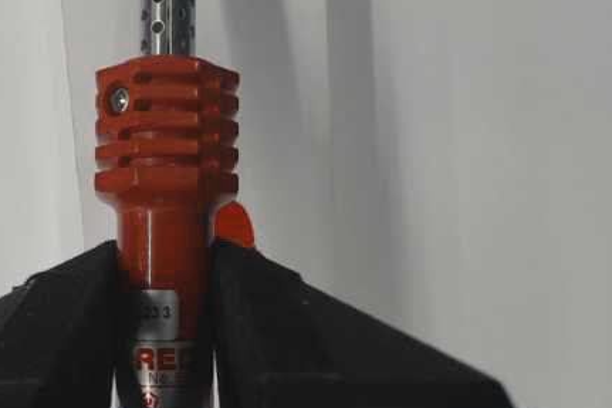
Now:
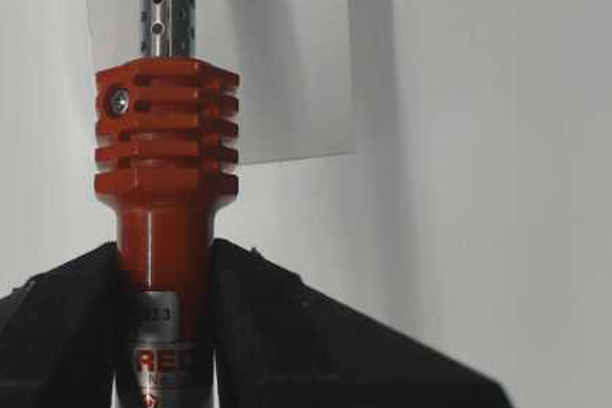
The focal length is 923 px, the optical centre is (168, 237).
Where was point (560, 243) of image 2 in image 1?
out of view
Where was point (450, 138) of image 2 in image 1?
hidden
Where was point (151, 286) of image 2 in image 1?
moved
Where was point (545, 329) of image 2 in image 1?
out of view
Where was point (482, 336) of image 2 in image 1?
out of view
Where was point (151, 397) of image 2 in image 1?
moved
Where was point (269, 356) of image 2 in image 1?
on the gripper
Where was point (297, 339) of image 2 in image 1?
on the gripper
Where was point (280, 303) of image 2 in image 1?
on the gripper
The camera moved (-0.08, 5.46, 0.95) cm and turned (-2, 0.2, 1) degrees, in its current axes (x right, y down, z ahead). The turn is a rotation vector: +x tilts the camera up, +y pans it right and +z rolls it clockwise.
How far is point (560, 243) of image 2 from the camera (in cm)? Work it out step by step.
Same point in image 1: out of view, so can't triangulate
Estimated depth ≈ 21.8 cm
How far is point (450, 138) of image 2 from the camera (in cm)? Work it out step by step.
Same point in image 1: hidden, so can't triangulate
Estimated depth ≈ 21.2 cm
